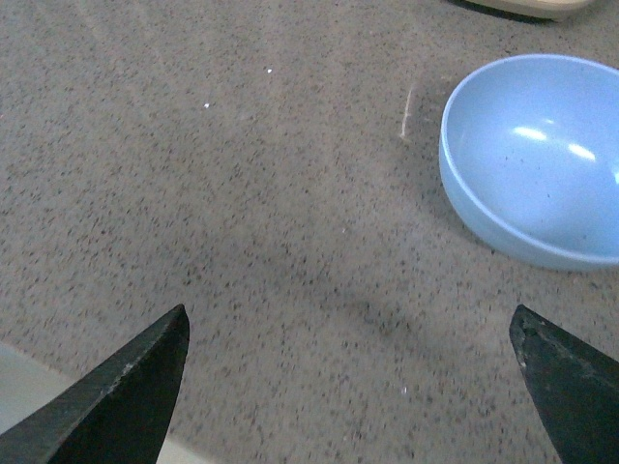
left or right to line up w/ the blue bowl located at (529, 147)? Right.
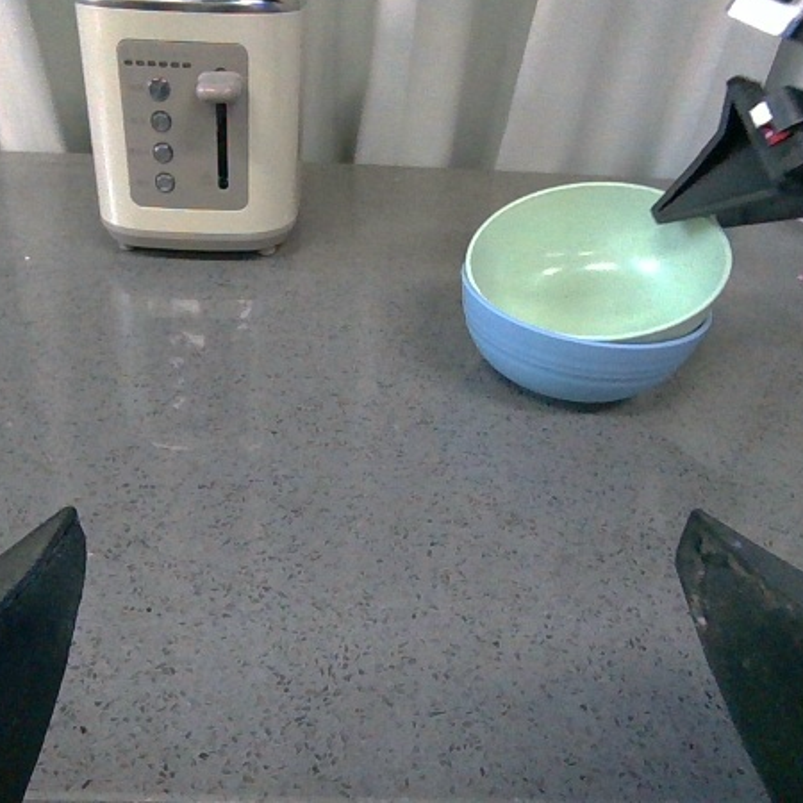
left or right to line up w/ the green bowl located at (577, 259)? Right.
